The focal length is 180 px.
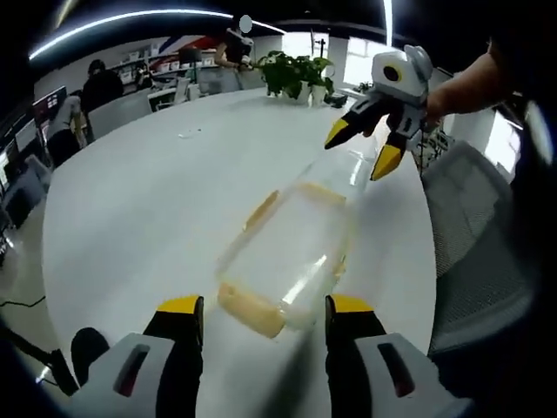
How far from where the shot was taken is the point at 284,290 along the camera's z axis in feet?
0.527

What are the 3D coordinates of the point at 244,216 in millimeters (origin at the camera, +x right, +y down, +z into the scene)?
(-35, 6, 228)

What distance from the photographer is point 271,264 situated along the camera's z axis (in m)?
0.181

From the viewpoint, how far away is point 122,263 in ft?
0.522

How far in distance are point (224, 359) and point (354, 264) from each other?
0.161 m

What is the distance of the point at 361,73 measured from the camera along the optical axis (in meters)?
3.910

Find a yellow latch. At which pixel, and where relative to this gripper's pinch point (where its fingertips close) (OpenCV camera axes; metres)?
[251, 311], offset (-0.016, 0.036, 0.018)

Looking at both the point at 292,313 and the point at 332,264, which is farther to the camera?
the point at 332,264

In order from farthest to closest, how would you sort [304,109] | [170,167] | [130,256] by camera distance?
[304,109], [170,167], [130,256]

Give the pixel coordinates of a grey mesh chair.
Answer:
[487,261]

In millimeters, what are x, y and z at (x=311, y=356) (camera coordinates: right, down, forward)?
(31, 119, 115)

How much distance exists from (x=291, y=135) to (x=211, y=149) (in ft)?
0.670

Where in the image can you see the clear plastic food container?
[291, 248]

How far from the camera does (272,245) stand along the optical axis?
19.8 centimetres

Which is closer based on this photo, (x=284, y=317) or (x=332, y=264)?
(x=284, y=317)

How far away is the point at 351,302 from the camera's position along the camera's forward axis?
0.091 meters

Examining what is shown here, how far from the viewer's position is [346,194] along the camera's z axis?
27.4 cm

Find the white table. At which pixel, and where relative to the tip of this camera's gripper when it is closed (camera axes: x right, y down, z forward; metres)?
[130,218], offset (-0.207, -0.040, 0.086)

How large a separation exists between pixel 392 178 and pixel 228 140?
381 millimetres

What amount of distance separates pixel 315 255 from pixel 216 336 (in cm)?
12.8

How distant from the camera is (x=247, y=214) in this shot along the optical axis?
0.230 m
